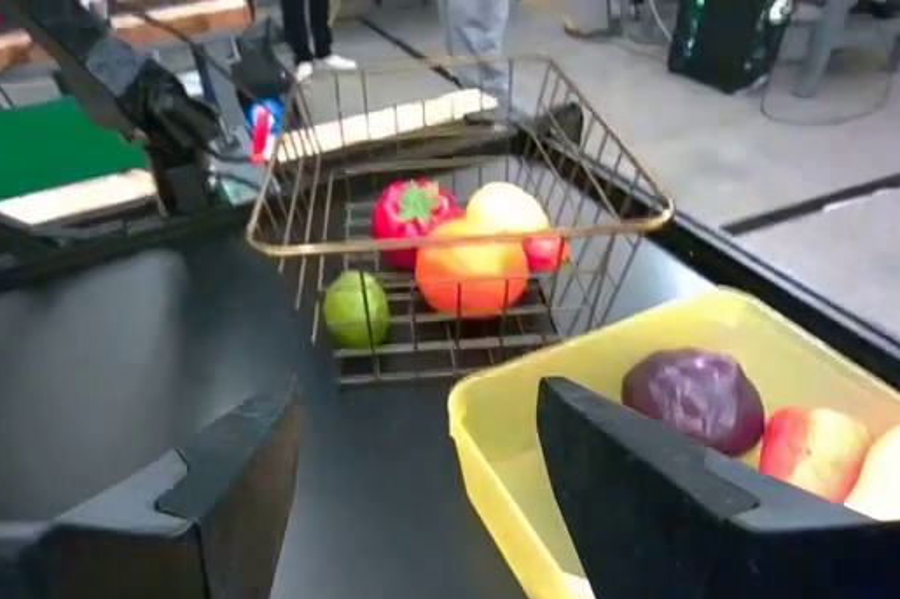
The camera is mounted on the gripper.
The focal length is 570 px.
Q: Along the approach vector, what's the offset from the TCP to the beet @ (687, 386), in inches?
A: Around 6.1 in
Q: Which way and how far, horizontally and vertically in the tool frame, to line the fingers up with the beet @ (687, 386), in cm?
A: Right 14.2 cm, then down 7.9 cm
